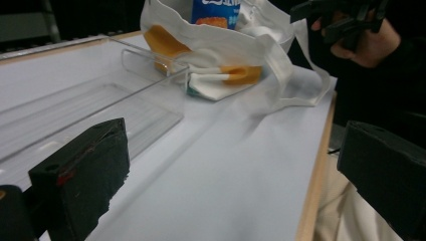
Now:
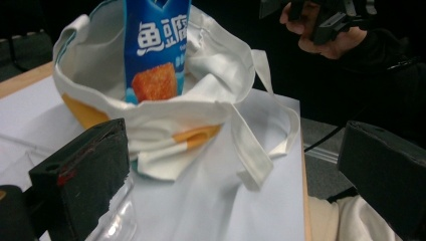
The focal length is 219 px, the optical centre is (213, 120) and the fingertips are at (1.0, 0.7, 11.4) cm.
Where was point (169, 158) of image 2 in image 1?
[214, 83]
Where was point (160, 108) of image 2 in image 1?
[214, 35]
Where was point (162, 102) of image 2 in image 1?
[216, 28]
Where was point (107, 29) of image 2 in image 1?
out of view
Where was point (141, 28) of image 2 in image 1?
out of view
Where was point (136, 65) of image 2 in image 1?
[200, 11]
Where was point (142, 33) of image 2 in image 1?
out of view
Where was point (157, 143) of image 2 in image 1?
[206, 69]
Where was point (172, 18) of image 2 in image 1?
out of view
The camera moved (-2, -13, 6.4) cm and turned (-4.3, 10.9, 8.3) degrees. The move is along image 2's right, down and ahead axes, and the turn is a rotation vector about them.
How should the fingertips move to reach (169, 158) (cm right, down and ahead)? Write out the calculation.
Same point in image 1: (214, 83)
Lens distortion: small
With the camera's turn undone = (214, 83) rotated by (4.3, -10.9, -8.3) degrees = (165, 68)
Parallax in y = 68 - 158 = -90 px
Pixels from centre = 68 - 120 = -52 px
Depth = (focal length × move down - pixels from centre × move ahead) / parallax = (219 × (-13) - (-52) × 6.4) / (-90) = (-2847 - (-332.8)) / (-90) = -2514.2 / (-90) = 27.9 cm
Right of the camera = (x - centre x) × depth / focal length = (169 - 213) × 27.9 / 219 = -5.6 cm
Down from the camera = (y - centre y) × depth / focal length = (158 - 120) × 27.9 / 219 = 4.8 cm
Offset = (right, down, depth) - fingertips = (-5.6, 4.8, 27.9) - (1.0, 0.7, 11.4) = (-6.6, 4.1, 16.5) cm
Between the fingers? no
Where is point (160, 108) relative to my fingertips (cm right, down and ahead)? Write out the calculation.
Same point in image 1: (214, 35)
Lens distortion: small
With the camera's turn undone = (214, 35) rotated by (4.3, -10.9, -8.3) degrees = (157, 17)
Parallax in y = 17 - 108 = -91 px
Pixels from centre = 17 - 120 = -103 px
Depth = (focal length × move down - pixels from centre × move ahead) / parallax = (219 × (-13) - (-103) × 6.4) / (-91) = (-2847 - (-659.2)) / (-91) = -2187.8 / (-91) = 24.0 cm
Right of the camera = (x - centre x) × depth / focal length = (160 - 213) × 24.0 / 219 = -5.8 cm
Down from the camera = (y - centre y) × depth / focal length = (108 - 120) × 24.0 / 219 = -1.3 cm
Offset = (right, down, depth) - fingertips = (-5.8, -1.3, 24.0) - (1.0, 0.7, 11.4) = (-6.8, -2.0, 12.6) cm
Between the fingers? no
